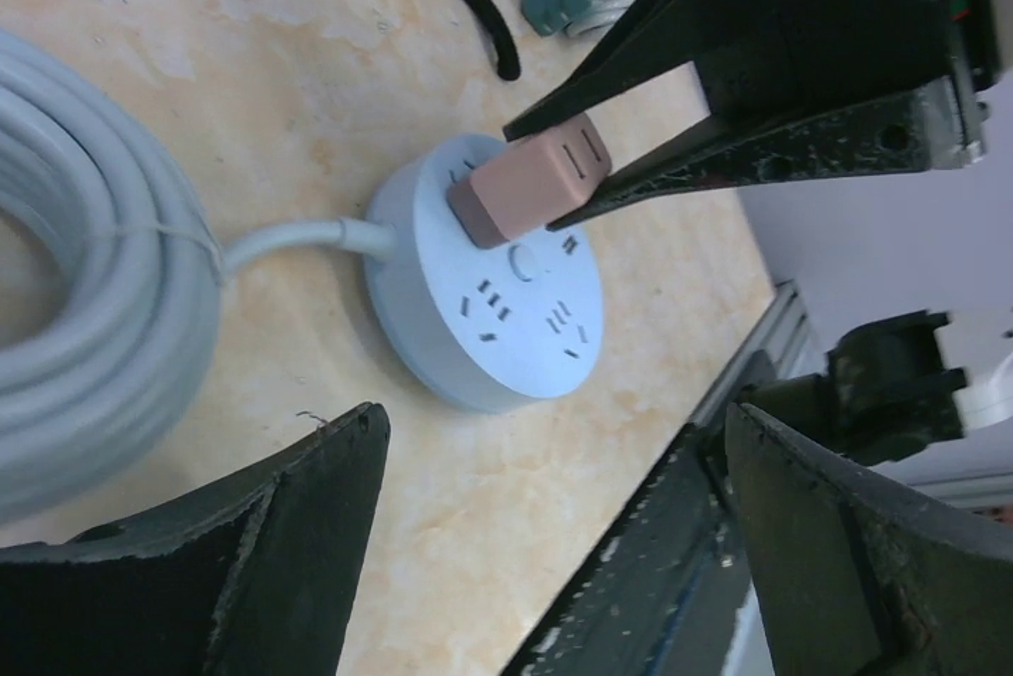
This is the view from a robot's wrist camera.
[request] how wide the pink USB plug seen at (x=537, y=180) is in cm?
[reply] 2.7 centimetres.
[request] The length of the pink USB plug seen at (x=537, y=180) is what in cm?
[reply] 5.6 centimetres.
